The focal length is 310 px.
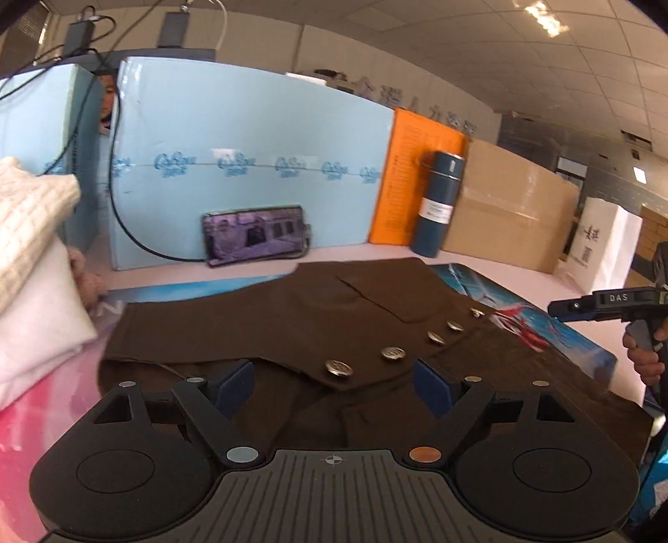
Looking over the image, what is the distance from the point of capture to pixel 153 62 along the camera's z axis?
24.6 centimetres

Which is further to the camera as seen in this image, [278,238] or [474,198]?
[474,198]

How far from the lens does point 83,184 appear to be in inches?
12.78

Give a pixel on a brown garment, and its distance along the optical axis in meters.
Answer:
(317,318), 0.313 meters

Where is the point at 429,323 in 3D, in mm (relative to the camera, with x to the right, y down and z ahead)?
(109, 40, 349)

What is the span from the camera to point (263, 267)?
1.423ft

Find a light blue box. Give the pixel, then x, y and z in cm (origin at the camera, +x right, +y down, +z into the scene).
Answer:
(251, 146), at (-11.5, -19.4, 38.5)

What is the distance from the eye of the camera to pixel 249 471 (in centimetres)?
5.1

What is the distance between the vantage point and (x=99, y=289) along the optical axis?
0.846 feet

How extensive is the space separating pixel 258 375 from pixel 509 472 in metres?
0.21

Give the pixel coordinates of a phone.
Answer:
(255,235)

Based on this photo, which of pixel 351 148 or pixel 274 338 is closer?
pixel 274 338

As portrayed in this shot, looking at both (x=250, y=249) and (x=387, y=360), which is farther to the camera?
(x=250, y=249)

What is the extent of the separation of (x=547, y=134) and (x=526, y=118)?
1.637 ft

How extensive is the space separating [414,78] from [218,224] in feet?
16.70

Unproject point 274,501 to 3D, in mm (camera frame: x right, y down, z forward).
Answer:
(-10, 36, 44)

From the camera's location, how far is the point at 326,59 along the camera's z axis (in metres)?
3.40

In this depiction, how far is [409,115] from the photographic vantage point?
1.768 ft

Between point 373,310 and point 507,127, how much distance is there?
6629 millimetres

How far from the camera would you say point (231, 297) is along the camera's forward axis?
0.32 meters
